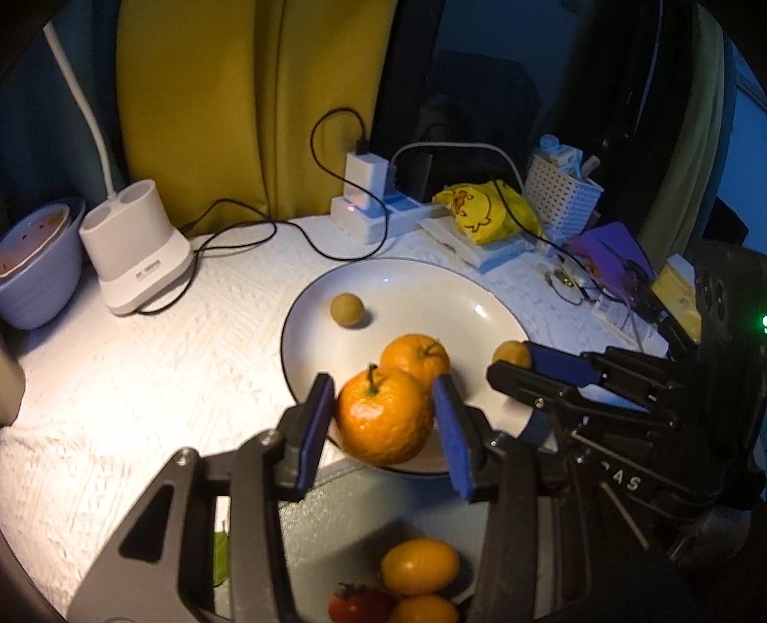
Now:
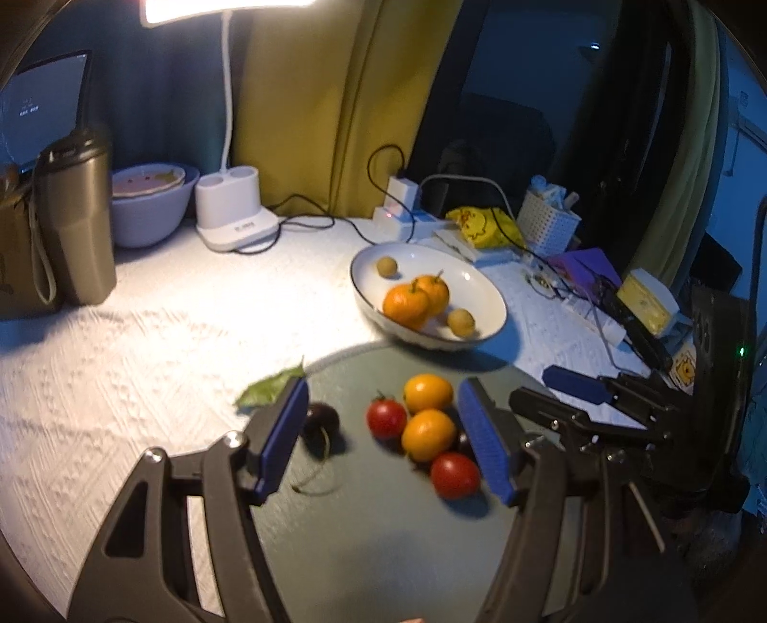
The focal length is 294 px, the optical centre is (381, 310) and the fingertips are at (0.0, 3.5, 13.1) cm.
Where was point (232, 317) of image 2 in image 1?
[133, 439]
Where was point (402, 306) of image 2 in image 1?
[371, 426]
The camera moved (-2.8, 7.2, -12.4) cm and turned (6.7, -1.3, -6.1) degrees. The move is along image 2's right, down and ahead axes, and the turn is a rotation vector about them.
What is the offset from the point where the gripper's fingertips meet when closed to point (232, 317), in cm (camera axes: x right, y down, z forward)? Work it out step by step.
Same point in image 1: (133, 439)
Lens distortion: too large to triangulate
Depth ≈ 24.1 cm
Right of the camera ≈ -13.4 cm
Down from the camera ≈ 0.6 cm
From the fingertips = (right, down, depth) - fingertips = (-13.4, 0.6, 24.1) - (0.0, 3.5, 13.1) = (-13.4, -2.9, 11.0) cm
Between the fingers? no
